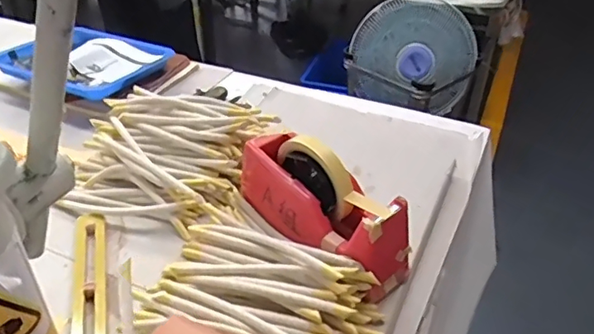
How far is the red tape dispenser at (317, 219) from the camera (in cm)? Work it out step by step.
Opposite edges: (245, 143), (408, 270)
Real size ~ 21.5 cm
Size in the image = sqrt((408 - 245)**2 + (270 - 143)**2) = 207 px
Focal length ~ 540 px
Depth = focal length * real size / size in the image = 540 * 21.5 / 207 = 56.1 cm
